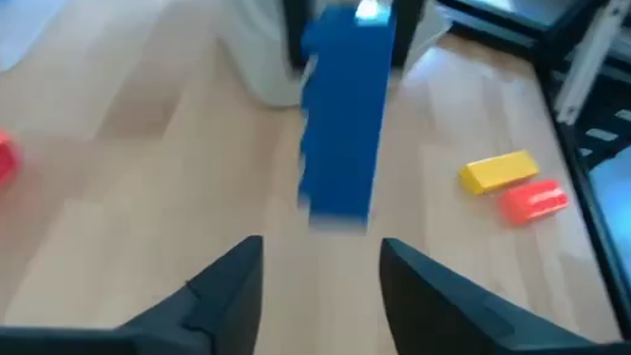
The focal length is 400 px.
[request] To tow the blue block located at (348, 39) farther from the yellow block located at (490, 174), which way should the robot drag it, right or left?
[reply] left
[request] Would a stick that only spans the distance from the camera to the yellow block located at (490, 174) be long enough to touch the blue block located at (348, 39) from the camera?
[reply] yes
